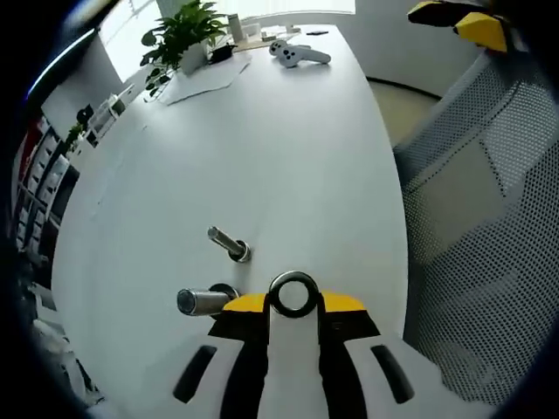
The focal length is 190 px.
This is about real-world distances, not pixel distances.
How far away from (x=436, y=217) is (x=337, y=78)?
344 mm

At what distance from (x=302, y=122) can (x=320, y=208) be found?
0.144 m

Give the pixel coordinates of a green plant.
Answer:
(182, 35)

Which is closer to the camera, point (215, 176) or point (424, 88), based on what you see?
point (215, 176)

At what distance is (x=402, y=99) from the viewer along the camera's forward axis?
4.866 ft

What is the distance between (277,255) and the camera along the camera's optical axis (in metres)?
0.172

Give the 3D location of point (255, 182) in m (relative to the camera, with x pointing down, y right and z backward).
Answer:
(-0.034, -0.042, -0.211)

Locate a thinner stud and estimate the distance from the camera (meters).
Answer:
(229, 244), 0.138 meters

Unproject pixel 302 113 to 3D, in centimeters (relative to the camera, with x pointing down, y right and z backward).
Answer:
(-15.7, 1.8, -26.3)

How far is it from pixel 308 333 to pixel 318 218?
11.1 centimetres

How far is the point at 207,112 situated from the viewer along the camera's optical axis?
1.019ft

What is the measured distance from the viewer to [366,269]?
6.13 inches

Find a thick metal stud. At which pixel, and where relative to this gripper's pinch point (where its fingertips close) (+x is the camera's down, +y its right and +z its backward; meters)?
(203, 301), offset (0.007, -0.054, 0.025)

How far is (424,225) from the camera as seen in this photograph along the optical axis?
0.571 ft

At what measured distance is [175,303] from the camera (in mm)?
158

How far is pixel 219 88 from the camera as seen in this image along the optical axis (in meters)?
0.360

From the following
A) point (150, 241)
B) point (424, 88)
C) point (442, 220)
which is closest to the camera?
point (442, 220)

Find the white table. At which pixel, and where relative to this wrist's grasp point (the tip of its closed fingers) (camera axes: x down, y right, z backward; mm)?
(288, 157), offset (-118, -1, -98)

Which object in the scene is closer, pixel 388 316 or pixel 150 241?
pixel 388 316

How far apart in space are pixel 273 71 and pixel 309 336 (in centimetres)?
52.7

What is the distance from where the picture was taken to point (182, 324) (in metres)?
0.147
